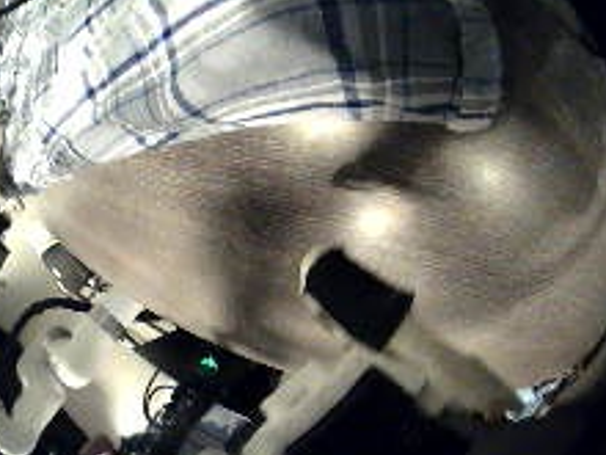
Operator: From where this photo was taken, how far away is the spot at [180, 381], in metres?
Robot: 0.339 m
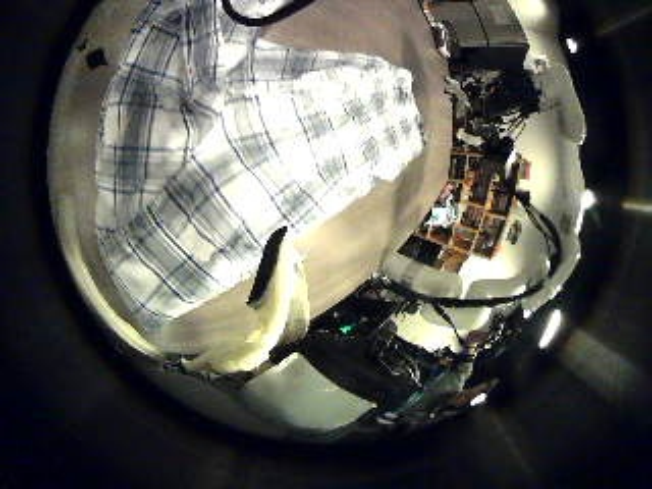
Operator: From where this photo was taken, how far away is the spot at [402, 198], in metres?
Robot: 0.350 m
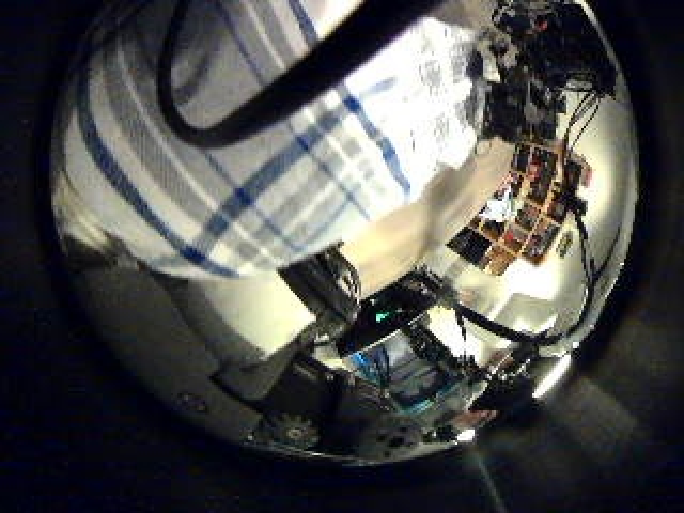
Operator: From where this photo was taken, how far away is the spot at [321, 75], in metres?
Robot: 0.120 m
